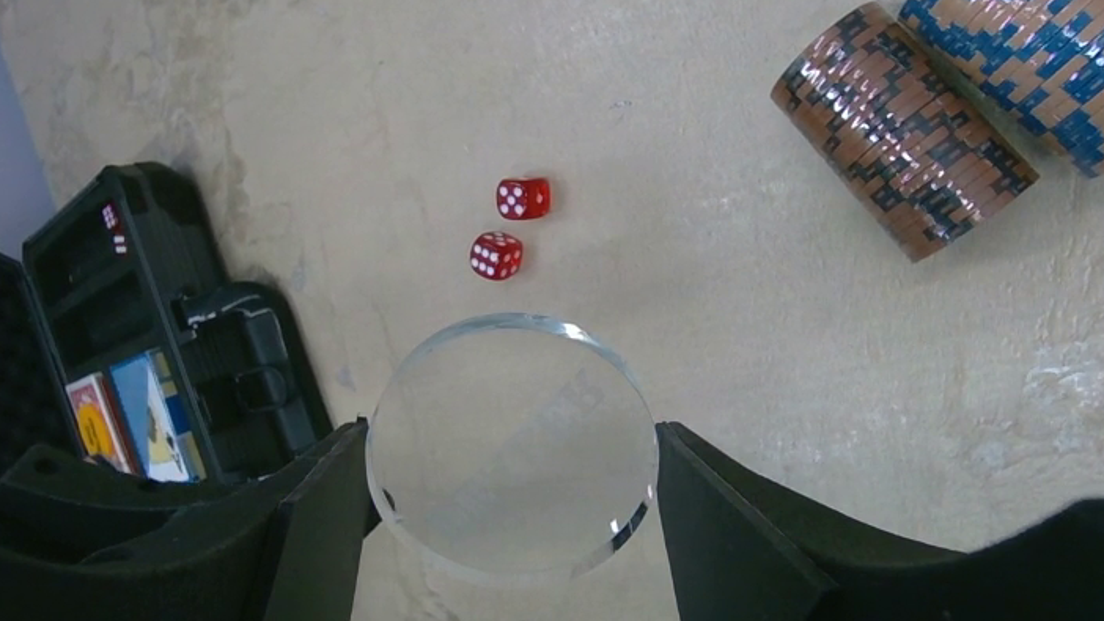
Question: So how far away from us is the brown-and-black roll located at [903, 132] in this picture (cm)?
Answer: 18.7 centimetres

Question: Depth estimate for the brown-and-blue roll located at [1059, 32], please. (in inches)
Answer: 6.4 inches

